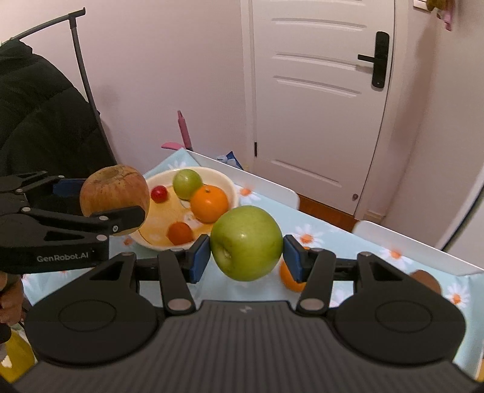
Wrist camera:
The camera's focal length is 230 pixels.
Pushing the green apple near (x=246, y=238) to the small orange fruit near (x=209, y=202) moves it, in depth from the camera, farther
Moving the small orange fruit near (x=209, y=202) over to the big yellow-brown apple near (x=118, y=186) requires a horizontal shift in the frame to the left.
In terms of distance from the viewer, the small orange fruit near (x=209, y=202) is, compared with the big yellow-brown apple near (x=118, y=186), farther.
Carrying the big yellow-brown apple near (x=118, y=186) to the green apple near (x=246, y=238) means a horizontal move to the right in the frame.
